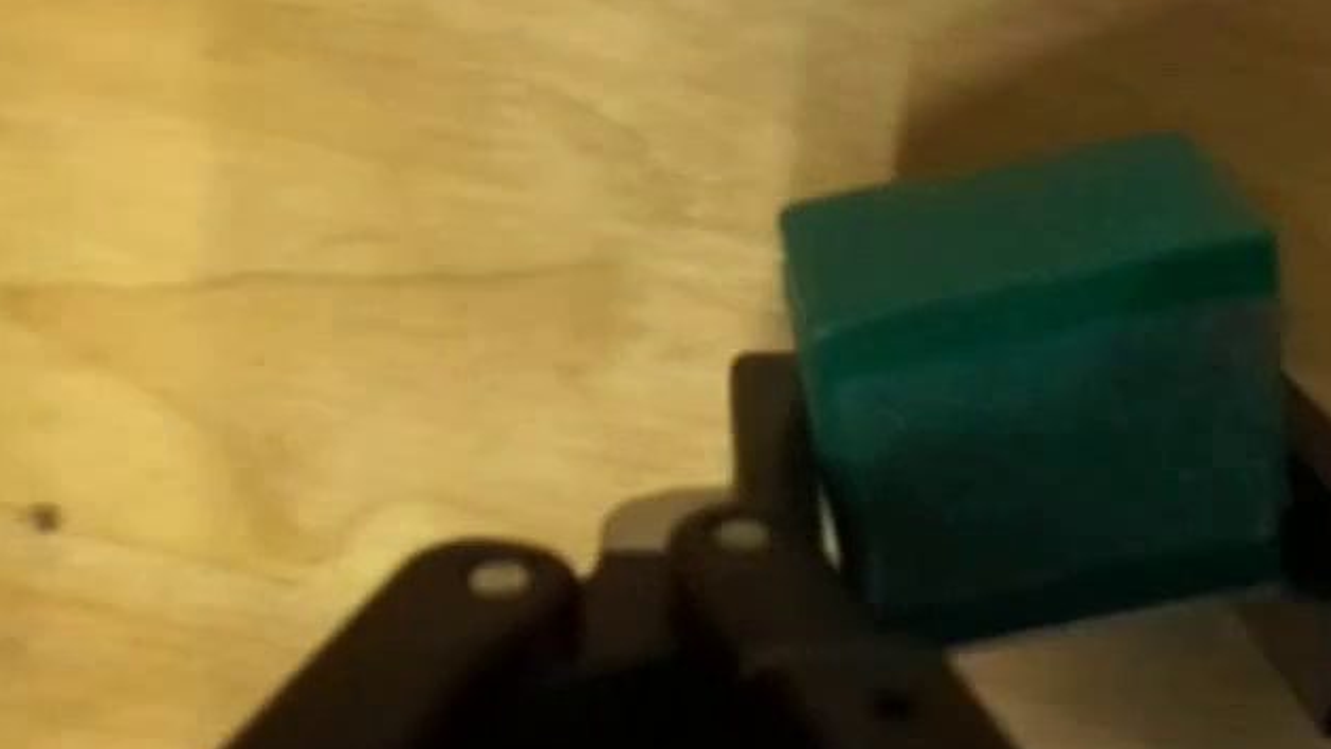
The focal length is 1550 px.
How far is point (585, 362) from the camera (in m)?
0.225
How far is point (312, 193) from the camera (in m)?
0.225
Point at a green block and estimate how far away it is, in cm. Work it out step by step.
Pixel: (1044, 218)
Edge pixels: (810, 435), (1278, 347)
Apparent size = √((1278 − 810)² + (435 − 347)²) = 476 px
Physical size ≈ 4.3 cm
Depth = focal length × physical size / apparent size = 1550 × 4.3 / 476 = 14.0 cm
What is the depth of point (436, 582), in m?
0.115
